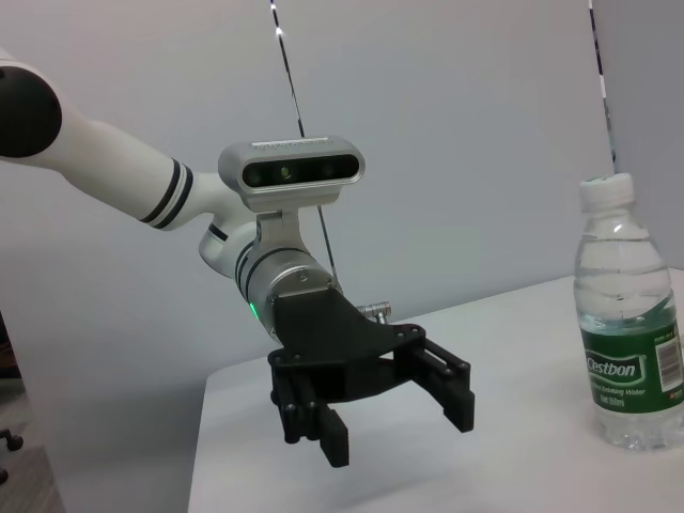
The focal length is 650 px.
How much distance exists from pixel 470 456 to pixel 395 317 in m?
0.425

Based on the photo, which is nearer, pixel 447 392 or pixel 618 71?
pixel 447 392

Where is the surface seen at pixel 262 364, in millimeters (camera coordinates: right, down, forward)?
(-108, 133, 804)

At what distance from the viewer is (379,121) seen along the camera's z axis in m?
0.846

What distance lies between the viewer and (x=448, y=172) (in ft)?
2.849

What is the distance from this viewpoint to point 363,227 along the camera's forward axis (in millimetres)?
863

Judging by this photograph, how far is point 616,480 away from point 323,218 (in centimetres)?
53.1

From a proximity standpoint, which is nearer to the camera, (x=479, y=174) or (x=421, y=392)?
(x=421, y=392)

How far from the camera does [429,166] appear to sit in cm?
86.4

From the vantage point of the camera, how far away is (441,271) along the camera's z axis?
88.7 cm

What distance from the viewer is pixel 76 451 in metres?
0.840

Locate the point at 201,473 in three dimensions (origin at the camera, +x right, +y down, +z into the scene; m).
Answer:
(-0.122, 0.178, 0.538)

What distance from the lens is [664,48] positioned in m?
0.749

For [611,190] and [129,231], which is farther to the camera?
[129,231]

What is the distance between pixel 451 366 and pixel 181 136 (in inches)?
22.16

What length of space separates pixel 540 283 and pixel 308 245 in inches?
12.87

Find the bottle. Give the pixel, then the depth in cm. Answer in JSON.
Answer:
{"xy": [625, 332], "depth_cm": 40.5}

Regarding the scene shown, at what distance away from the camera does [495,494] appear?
1.353ft
